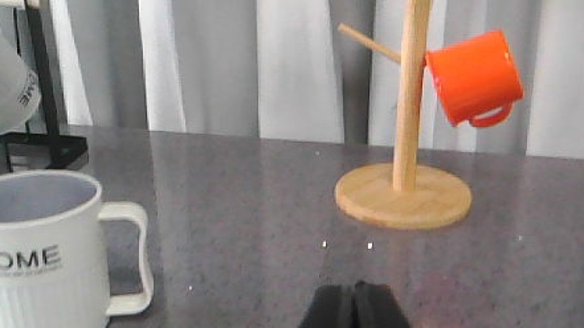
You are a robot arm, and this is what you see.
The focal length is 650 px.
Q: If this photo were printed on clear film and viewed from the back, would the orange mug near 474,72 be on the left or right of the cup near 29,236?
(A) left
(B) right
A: (A) left
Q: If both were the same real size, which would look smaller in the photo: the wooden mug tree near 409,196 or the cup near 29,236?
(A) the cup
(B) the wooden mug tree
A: (B) the wooden mug tree
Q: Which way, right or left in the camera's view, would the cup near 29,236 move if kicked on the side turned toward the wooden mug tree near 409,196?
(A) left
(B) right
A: (A) left
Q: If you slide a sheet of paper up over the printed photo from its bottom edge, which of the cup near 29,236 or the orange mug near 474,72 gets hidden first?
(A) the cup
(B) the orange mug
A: (A) the cup
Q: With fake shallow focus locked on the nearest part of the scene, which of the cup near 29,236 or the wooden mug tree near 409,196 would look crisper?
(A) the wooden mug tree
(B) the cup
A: (B) the cup
